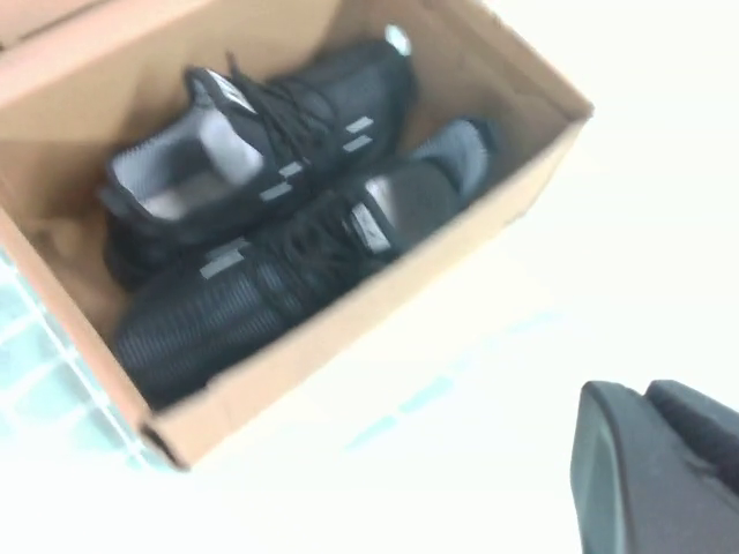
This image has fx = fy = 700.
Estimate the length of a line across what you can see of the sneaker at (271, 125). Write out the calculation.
Physical size ≈ 23.5 cm
Edges: (105, 205), (409, 61)
Size in pixels = sqrt((409 - 105)^2 + (205 - 61)^2) = 336 px
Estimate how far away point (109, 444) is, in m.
0.44
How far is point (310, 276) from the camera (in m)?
0.41
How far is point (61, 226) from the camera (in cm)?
49.0
